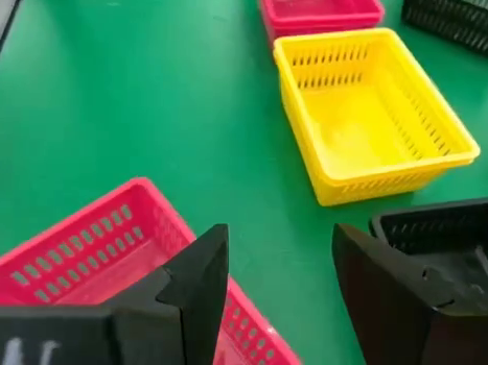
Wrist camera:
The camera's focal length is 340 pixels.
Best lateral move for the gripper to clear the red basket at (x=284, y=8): left.
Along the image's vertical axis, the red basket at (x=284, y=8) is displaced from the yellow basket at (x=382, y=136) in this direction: up.
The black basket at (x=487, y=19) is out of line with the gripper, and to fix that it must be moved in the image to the left.
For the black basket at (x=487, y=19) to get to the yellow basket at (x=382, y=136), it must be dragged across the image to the left.
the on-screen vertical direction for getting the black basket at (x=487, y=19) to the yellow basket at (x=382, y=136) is down
